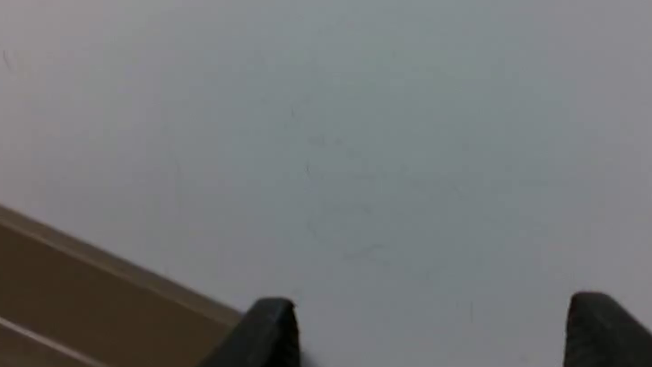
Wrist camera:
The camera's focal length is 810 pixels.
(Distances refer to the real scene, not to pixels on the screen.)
The vector from point column 161, row 231 to point column 67, row 285 has a length of 3.3 inches.
The range from the camera to point column 161, row 231 is 22.4 inches.
Seen from the camera, point column 429, row 231 lies at a depth of 19.2 inches.
The depth at point column 612, row 225 is 17.2 inches.
